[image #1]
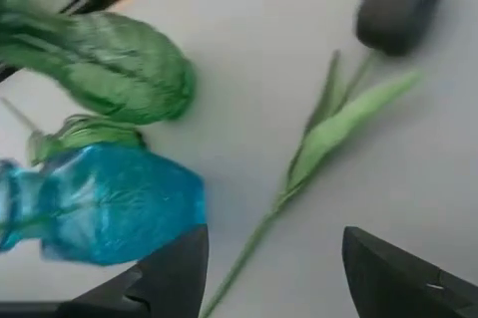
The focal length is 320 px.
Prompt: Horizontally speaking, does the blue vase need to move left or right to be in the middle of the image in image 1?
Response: right

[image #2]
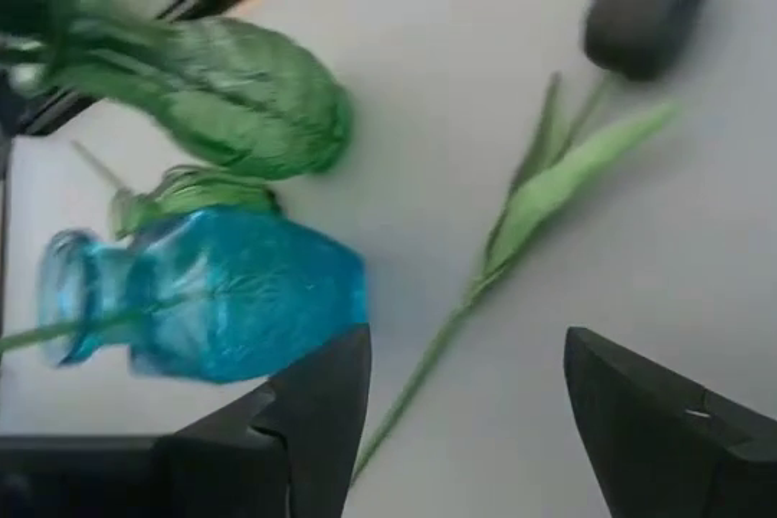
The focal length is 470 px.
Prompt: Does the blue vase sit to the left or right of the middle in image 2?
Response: left

